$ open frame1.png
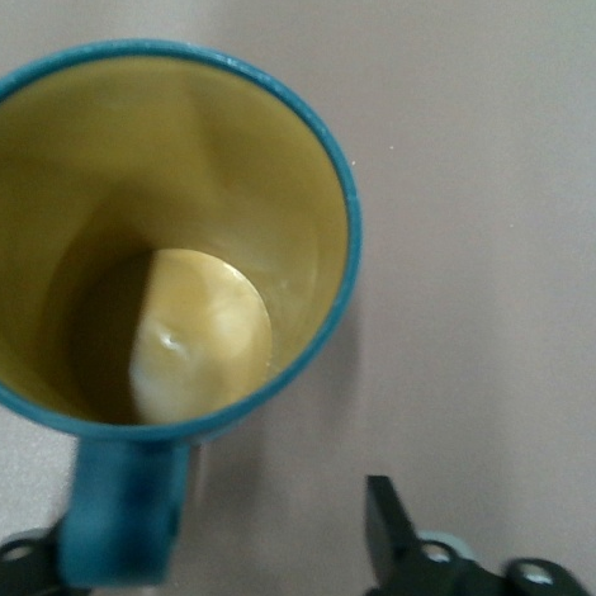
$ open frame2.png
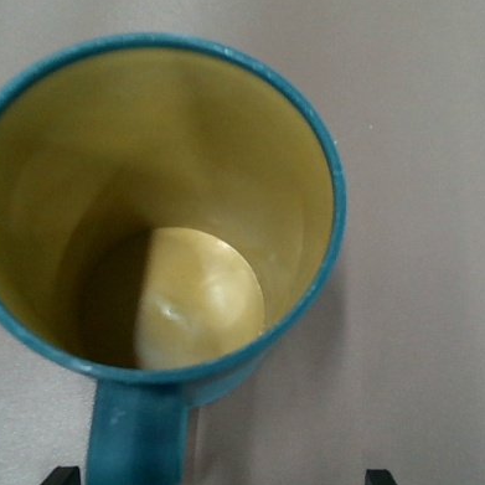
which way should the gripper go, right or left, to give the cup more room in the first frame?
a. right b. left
a. right
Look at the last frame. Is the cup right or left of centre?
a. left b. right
a. left
